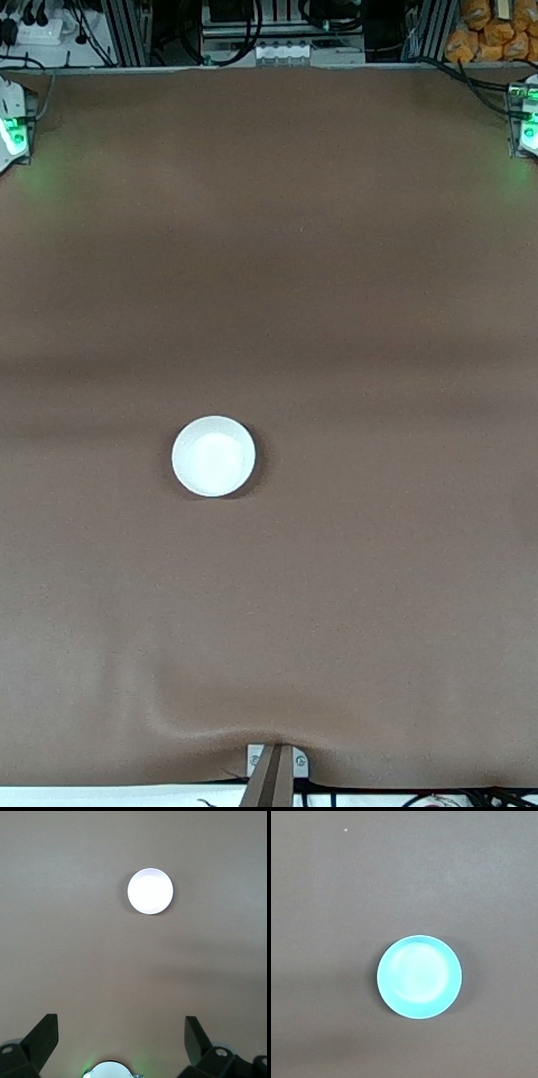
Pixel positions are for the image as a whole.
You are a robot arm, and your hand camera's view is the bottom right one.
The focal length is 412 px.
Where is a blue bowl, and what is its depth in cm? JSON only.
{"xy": [419, 976], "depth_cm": 61.6}
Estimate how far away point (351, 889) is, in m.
0.601
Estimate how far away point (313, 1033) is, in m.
0.647
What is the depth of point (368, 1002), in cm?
63.7
